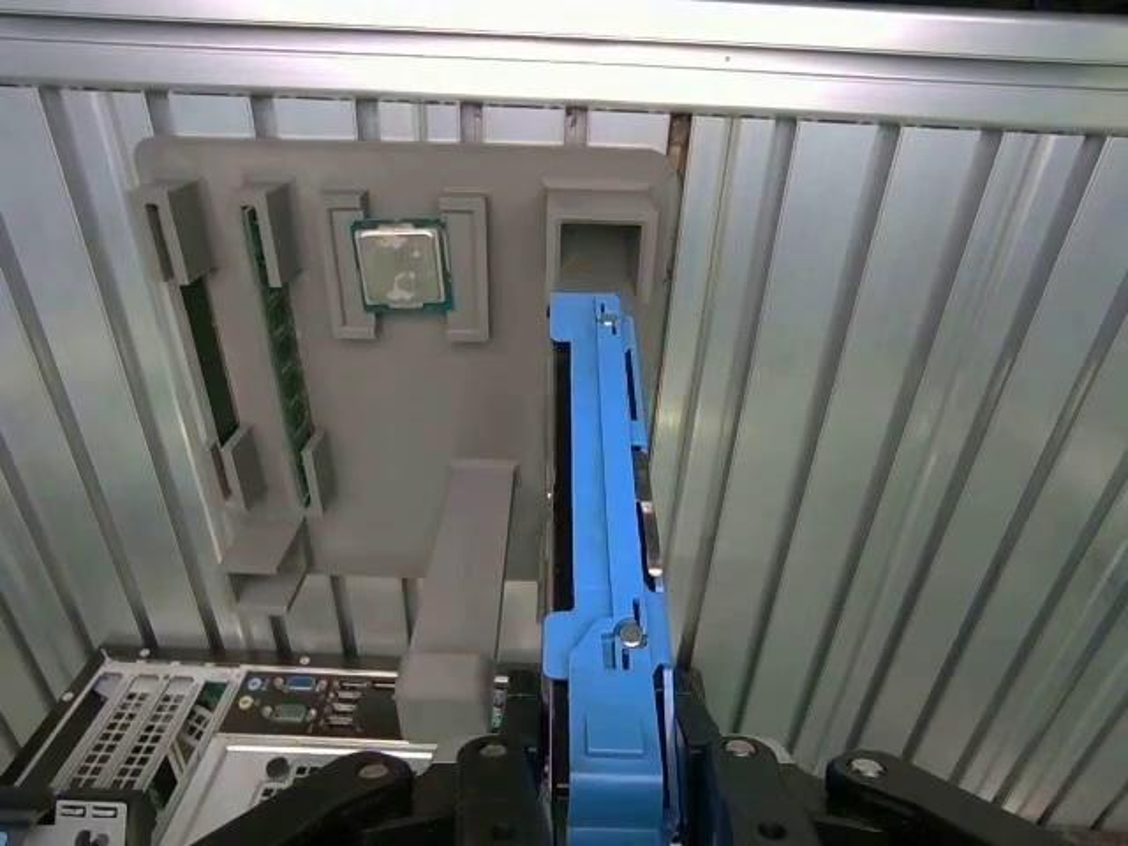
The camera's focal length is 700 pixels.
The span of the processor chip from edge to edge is 3.4 cm.
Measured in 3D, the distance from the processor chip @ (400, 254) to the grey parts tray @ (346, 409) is 8.6 cm.
